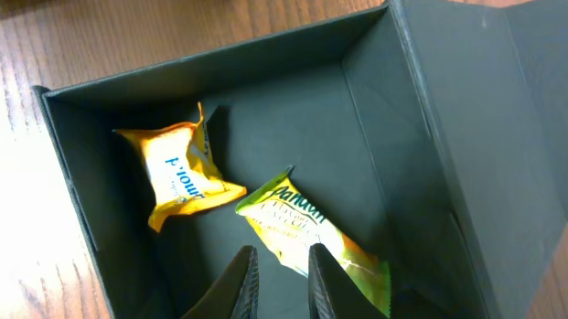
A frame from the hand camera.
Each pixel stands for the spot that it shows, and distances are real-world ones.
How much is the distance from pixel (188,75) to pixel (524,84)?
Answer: 0.279 meters.
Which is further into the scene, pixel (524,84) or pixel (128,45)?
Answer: Pixel (524,84).
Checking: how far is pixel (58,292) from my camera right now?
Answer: 0.197 meters.
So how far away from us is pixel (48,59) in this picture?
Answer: 0.200 meters.
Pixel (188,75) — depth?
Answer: 0.163 meters.
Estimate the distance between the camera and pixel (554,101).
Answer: 0.265 meters.
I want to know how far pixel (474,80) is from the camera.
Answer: 0.191 meters.
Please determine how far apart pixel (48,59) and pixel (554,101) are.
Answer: 0.409 meters.
